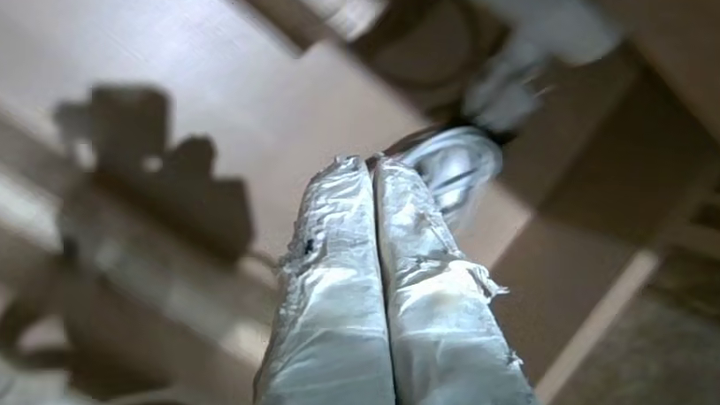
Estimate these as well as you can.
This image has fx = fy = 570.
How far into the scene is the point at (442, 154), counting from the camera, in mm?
398 millimeters.
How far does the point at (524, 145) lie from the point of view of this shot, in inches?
18 inches.
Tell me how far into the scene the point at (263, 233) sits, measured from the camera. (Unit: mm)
425 millimeters.
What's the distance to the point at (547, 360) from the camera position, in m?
0.39 meters.
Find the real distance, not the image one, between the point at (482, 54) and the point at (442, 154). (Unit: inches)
4 inches.
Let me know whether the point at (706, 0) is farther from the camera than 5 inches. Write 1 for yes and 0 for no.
1
